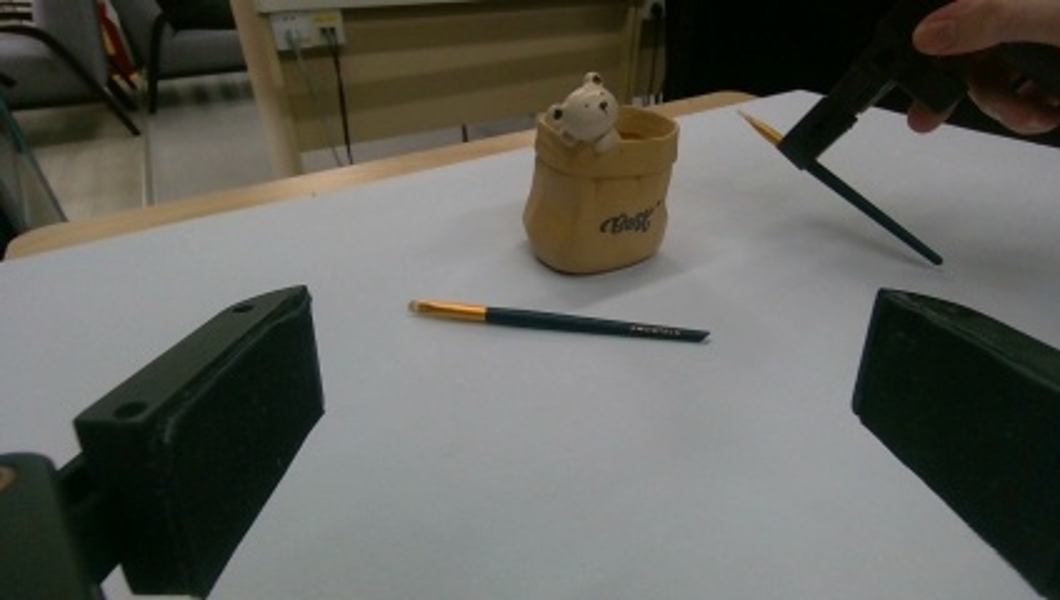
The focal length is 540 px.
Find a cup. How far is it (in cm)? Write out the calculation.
Pixel: (603, 188)
Edge pixels: (587, 274), (613, 96)
Size in the image = √((613 − 587)² + (274 − 96)²) = 180 px
Actual size ≈ 9.6 cm
Distance from the camera = focal length × actual size / size in the image = 540 × 9.6 / 180 = 28.8 cm
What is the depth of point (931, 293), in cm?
30.3
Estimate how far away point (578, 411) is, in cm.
22.7
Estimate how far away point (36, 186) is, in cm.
153.2
